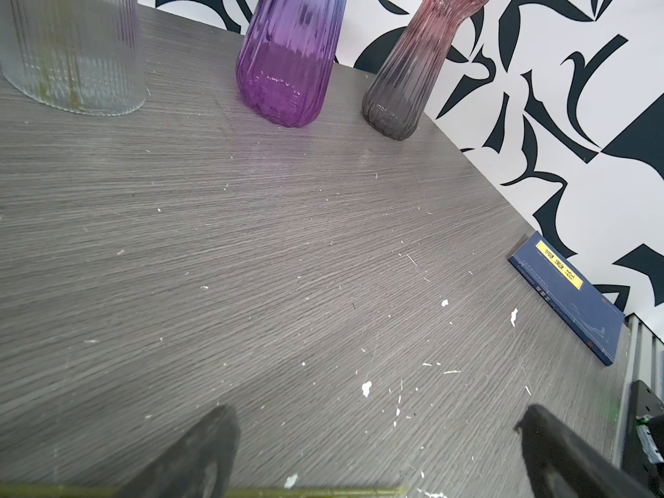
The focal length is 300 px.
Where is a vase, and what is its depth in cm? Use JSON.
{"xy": [286, 56], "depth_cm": 33.5}
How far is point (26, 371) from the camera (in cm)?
14.0
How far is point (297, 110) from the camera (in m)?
0.372
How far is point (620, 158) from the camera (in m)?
0.540
